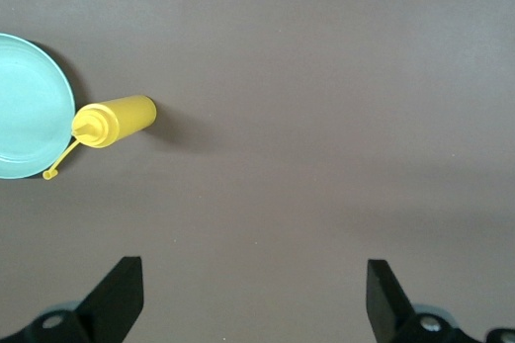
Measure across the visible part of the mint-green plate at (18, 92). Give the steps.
Actual span ≈ 19.1 cm
Opposite edges: (19, 39), (19, 177)
Span in pixels = 177 - 39 = 138 px
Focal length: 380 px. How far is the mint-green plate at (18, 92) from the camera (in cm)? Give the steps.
Depth = focal length * actual span / span in pixels = 380 * 19.1 / 138 = 52.6 cm
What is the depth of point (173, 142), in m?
0.54
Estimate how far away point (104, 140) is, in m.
0.41
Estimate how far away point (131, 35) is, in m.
0.52
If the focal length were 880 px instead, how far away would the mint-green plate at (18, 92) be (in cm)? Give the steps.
Depth = focal length * actual span / span in pixels = 880 * 19.1 / 138 = 121.8 cm
